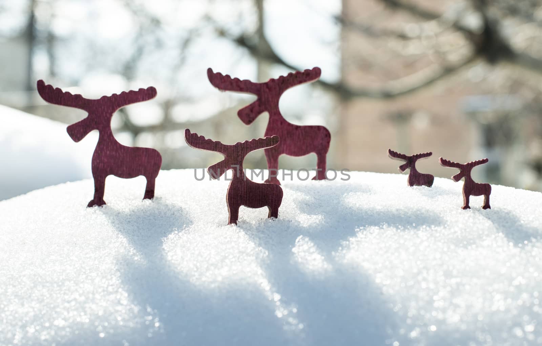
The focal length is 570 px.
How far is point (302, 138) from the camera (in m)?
0.344
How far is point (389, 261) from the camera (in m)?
0.239
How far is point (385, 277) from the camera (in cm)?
23.1
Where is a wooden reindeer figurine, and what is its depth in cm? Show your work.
Pixel: (107, 142)
Edges: (42, 80), (152, 197)
Size in pixels = √((152 - 42)² + (197 - 80)²) = 161 px
Real size ≈ 8.9 cm
Depth = focal length · real size / size in pixels = 570 · 8.9 / 161 = 31.5 cm
